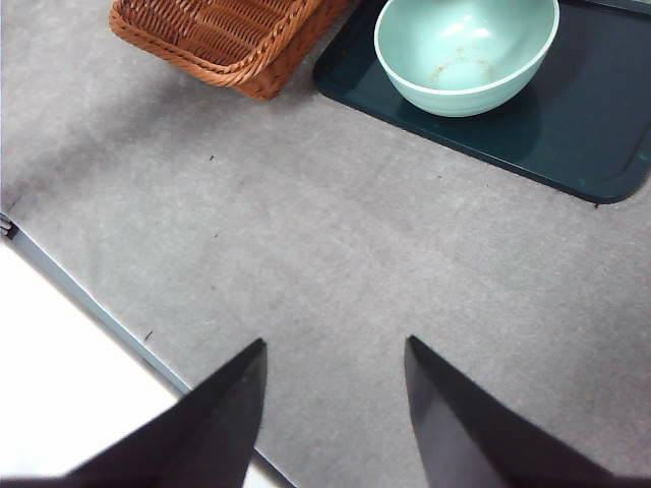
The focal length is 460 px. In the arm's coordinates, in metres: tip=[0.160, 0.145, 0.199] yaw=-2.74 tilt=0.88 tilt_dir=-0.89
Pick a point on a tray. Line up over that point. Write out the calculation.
Tray: pixel (575, 131)
Where the gripper would land: (426, 420)
Offset right in the picture: about 0.119 m
Offset up in the picture: about 0.184 m
Picture right, in the arm's axes = (cos(yaw), sin(yaw)) = (cos(-2.74), sin(-2.74)) = (-0.920, -0.391)
Picture up, in the arm's axes = (-sin(yaw), cos(yaw)) = (0.391, -0.920)
Move = offset right * picture right + offset up * picture up = 0.119 * (-0.920, -0.391) + 0.184 * (0.391, -0.920) = (-0.038, -0.216) m
Goal = tip + move = (0.160, 0.145) + (-0.038, -0.216) = (0.122, -0.071) m
Distance to move = sqrt((-0.038)^2 + (-0.216)^2) = 0.219 m
Already lined up (within 0.02 m)? 0.219 >= 0.02, so no
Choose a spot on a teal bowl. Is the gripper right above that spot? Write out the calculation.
Teal bowl: pixel (458, 56)
Where the gripper would land: (426, 420)
Offset right in the picture: about 0.051 m
Offset up in the picture: about 0.271 m
Picture right, in the arm's axes = (cos(yaw), sin(yaw)) = (cos(-2.74), sin(-2.74)) = (-0.920, -0.391)
Picture up, in the arm's axes = (-sin(yaw), cos(yaw)) = (0.391, -0.920)
Move = offset right * picture right + offset up * picture up = 0.051 * (-0.920, -0.391) + 0.271 * (0.391, -0.920) = (0.059, -0.269) m
Goal = tip + move = (0.160, 0.145) + (0.059, -0.269) = (0.219, -0.124) m
Distance to move = sqrt(0.059^2 + (-0.269)^2) = 0.275 m
Lined up (within 0.02 m)? 0.275 >= 0.02, so no
